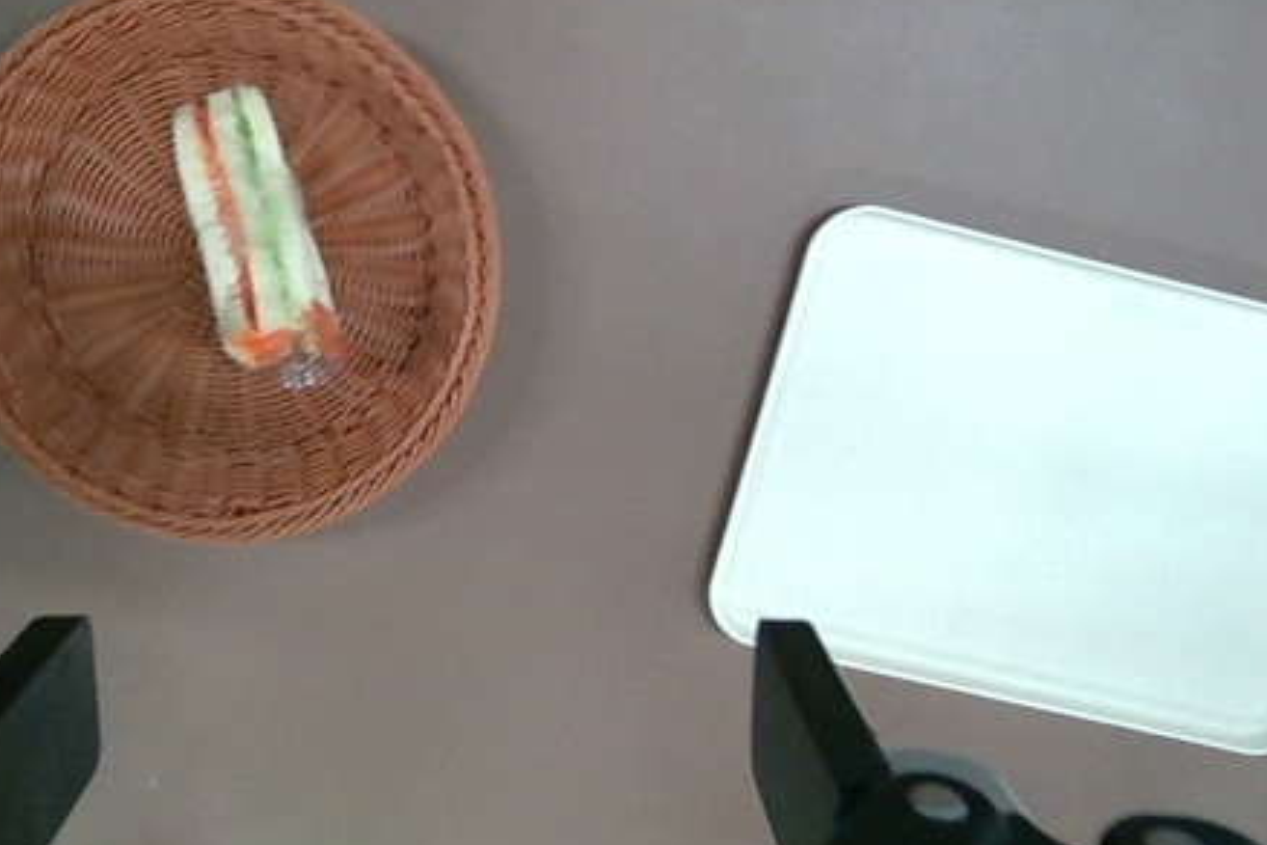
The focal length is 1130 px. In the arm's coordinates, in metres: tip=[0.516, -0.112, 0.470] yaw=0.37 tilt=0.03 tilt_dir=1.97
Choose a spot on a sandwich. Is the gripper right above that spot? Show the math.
Sandwich: at (253, 227)
Where the gripper would land: (489, 267)
Gap right in the image ≈ -0.111 m
Gap up in the image ≈ 0.025 m
Image right, in the arm's axes = (cos(yaw), sin(yaw)) = (cos(0.37), sin(0.37)) = (0.932, 0.362)
Image up, in the arm's axes = (-sin(yaw), cos(yaw)) = (-0.362, 0.932)
Move = gap right × image right + gap up × image up = -0.111 × (0.932, 0.362) + 0.025 × (-0.362, 0.932) = (-0.113, -0.017) m
New position = tip + move = (0.516, -0.112) + (-0.113, -0.017) = (0.403, -0.129) m
Distance to move = √((-0.113)² + (-0.017)²) = 0.114 m
Lined up (within 0.02 m)? 0.114 ≥ 0.02, so no
